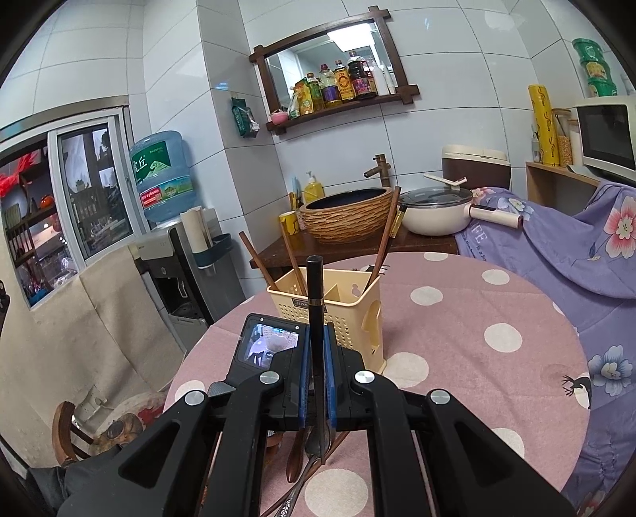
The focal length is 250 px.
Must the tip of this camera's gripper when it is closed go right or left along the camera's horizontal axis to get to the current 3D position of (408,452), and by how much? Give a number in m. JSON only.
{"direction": "right", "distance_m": 0.022}

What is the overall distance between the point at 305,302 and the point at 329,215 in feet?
1.905

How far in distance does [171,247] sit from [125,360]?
620mm

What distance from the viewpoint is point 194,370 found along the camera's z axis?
431 millimetres

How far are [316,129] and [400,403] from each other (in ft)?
4.179

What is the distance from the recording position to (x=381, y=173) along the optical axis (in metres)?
1.016

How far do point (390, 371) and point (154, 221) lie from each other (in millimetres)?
1078

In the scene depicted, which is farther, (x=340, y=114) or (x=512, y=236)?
(x=340, y=114)

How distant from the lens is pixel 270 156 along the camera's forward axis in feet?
3.852

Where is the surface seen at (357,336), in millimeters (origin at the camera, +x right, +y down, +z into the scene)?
(46, 79, 270)

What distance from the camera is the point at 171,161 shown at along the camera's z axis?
814 millimetres

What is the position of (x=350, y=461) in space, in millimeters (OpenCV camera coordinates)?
(38, 226, 217)

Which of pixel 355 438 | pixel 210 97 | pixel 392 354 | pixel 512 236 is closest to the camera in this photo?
pixel 355 438

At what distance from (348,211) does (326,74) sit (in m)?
0.725

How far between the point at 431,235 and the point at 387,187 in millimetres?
339

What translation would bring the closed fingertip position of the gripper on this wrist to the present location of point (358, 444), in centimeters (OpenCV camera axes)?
(4.8, 17.7, 10.9)

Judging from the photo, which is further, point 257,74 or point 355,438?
point 257,74

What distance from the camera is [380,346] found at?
325 mm

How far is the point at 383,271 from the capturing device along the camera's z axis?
0.631 metres

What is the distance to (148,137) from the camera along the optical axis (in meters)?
0.720

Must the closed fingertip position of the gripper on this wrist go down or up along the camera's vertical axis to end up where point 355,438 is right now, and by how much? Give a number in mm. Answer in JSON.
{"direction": "down", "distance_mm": 175}

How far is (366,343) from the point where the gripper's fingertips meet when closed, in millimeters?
175

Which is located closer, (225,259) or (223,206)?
(223,206)

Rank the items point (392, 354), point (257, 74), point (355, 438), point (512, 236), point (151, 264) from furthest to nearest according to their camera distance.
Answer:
point (257, 74) > point (151, 264) > point (512, 236) > point (392, 354) > point (355, 438)

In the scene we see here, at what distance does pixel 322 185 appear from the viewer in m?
1.230

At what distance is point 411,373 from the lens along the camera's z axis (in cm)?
31.5

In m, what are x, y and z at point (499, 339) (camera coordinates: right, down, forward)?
(0.296, 0.115, 0.304)
